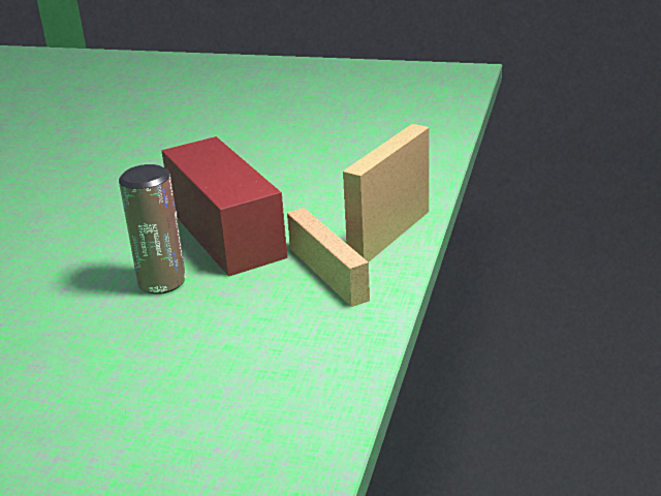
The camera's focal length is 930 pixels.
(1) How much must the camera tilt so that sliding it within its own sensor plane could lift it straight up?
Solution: approx. 30°
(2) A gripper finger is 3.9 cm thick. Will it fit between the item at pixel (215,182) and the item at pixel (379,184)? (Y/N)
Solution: Y
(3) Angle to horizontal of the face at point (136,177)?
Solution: approx. 0°
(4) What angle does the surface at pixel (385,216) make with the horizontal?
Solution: approx. 90°
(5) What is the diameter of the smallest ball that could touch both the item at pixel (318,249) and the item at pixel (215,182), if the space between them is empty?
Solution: approx. 1.2 cm
